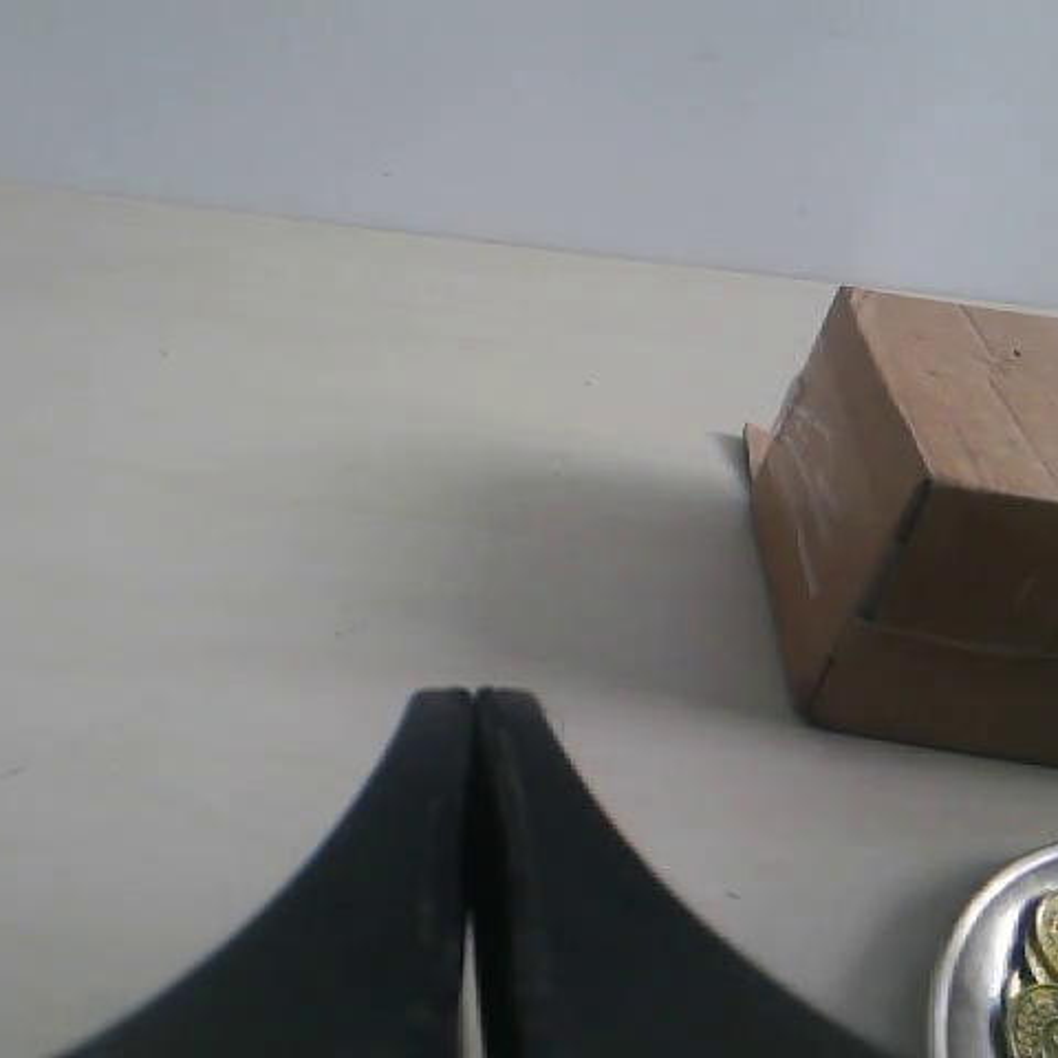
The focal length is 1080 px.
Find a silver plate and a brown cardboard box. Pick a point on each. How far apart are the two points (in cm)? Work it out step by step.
Silver plate: at (984, 948), depth ≈ 29.5 cm
Brown cardboard box: at (968, 486), depth ≈ 30.9 cm
Offset in the image plane ≈ 12.4 cm
Depth offset = 30.9 - 29.5 = 1.4 cm
Distance = sqrt(offset in the image plane^2 + depth offset^2) = sqrt(12.4^2 + 1.4^2) = 12.5 cm
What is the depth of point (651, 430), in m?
0.51
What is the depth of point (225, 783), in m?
0.32
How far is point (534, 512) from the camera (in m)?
0.45
